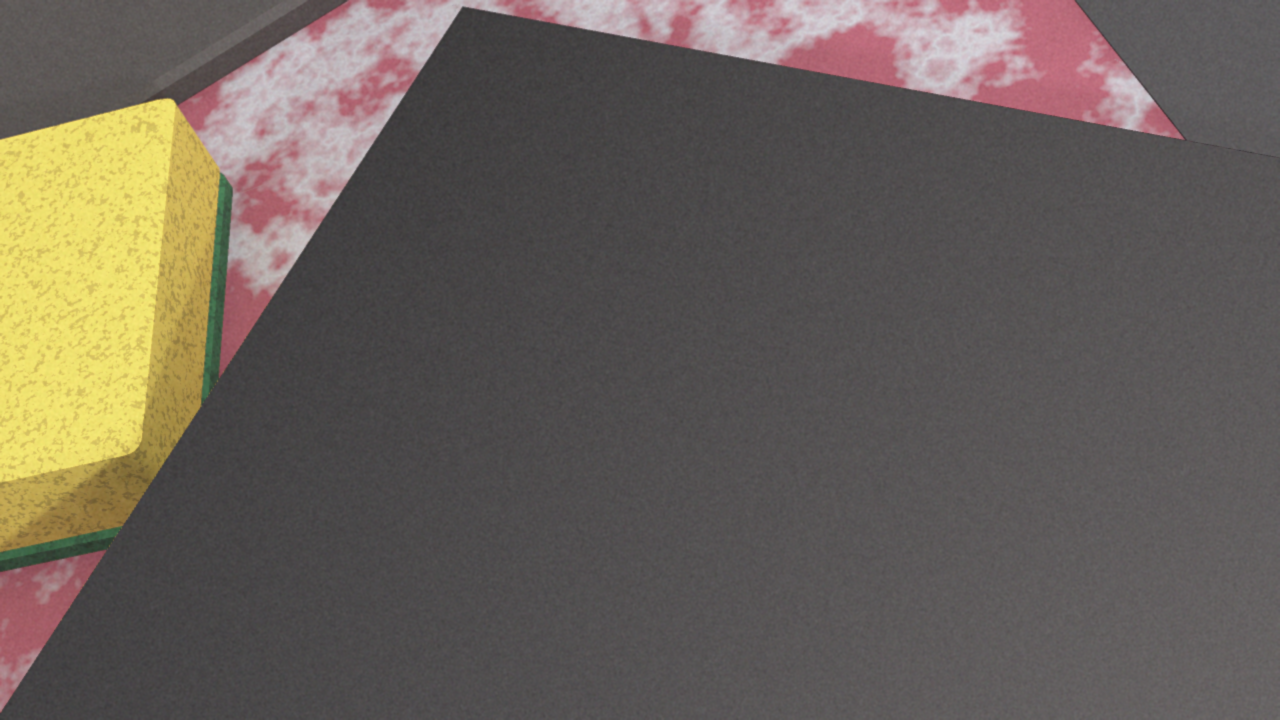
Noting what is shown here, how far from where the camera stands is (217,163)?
1.609 ft

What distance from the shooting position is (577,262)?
38.1 cm

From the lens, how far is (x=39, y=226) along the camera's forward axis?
0.447m

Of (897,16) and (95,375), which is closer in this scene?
(95,375)

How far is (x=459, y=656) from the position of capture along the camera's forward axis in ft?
1.117

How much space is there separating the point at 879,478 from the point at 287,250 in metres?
0.180

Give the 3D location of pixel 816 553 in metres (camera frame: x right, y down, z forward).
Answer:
(0.027, 0.030, 0.333)

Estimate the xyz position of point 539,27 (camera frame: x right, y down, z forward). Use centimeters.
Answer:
(-2.0, -6.5, 41.8)

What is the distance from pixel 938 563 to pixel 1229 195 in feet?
0.264

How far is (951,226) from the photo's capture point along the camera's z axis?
1.186 ft

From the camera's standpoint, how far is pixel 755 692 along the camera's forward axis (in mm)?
322

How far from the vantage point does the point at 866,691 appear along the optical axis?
1.039ft

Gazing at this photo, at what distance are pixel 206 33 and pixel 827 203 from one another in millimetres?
194

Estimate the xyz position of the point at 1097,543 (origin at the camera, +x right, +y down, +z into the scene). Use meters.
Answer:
(0.069, 0.027, 0.320)

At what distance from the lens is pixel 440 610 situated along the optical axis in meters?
0.346

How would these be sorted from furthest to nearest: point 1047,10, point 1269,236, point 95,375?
point 1047,10
point 95,375
point 1269,236

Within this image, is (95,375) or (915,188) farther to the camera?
(95,375)

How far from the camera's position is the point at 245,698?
0.347 metres

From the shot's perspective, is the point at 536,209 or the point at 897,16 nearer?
the point at 536,209

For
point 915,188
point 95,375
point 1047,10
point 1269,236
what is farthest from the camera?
point 1047,10

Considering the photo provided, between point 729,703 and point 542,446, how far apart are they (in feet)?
0.199

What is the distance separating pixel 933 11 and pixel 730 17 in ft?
0.149
